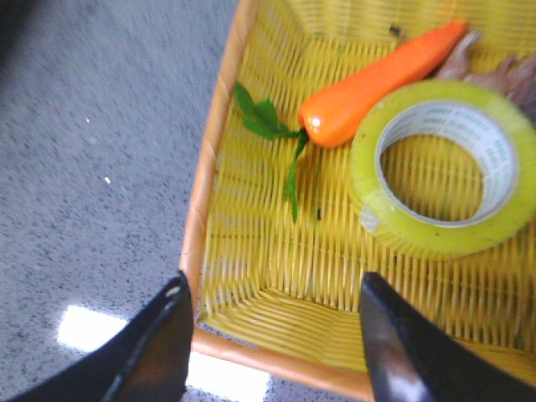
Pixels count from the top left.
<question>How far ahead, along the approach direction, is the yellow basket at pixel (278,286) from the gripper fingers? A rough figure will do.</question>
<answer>Roughly 0.15 meters</answer>
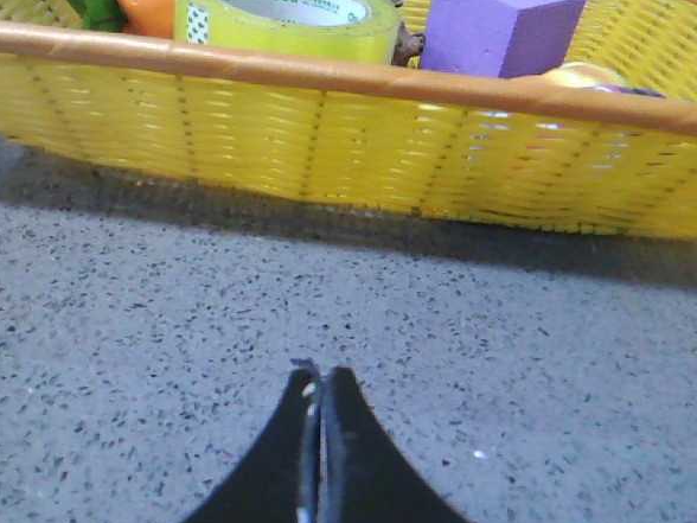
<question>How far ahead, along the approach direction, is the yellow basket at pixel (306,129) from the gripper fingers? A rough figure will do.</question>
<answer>Roughly 0.10 meters</answer>
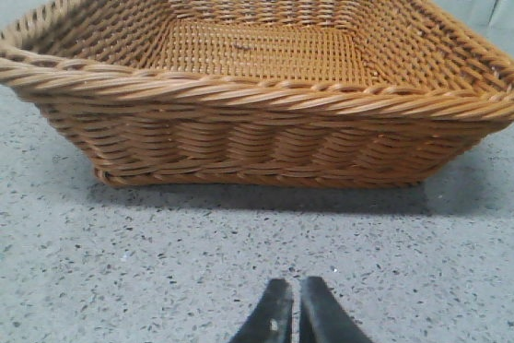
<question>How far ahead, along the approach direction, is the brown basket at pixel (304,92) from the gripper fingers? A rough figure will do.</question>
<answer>Roughly 0.08 meters</answer>
